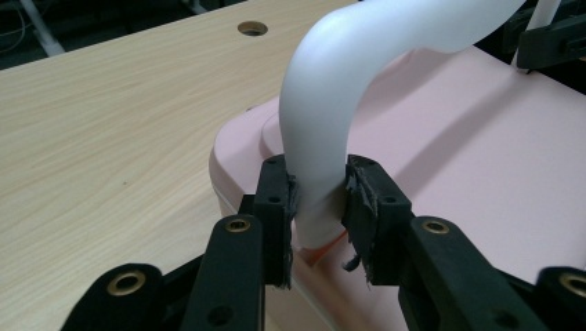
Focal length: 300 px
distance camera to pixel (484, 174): 0.152 m
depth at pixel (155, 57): 0.420 m
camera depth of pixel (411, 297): 0.069 m
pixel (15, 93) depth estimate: 0.347 m
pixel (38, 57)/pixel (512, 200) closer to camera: pixel (512, 200)
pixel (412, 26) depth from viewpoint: 0.079 m
